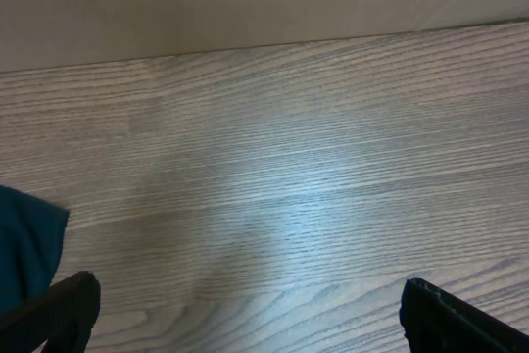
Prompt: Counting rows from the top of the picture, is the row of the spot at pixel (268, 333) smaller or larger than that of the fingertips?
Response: The row number is larger for the spot at pixel (268, 333).

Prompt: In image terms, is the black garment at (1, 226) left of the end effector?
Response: yes

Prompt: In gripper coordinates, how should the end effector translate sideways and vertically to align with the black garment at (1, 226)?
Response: It's 23.3 centimeters left and 9.9 centimeters down.

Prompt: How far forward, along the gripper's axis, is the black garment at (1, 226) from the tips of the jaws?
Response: It's 17.2 centimeters.

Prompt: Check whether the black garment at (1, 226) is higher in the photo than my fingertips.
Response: Yes.

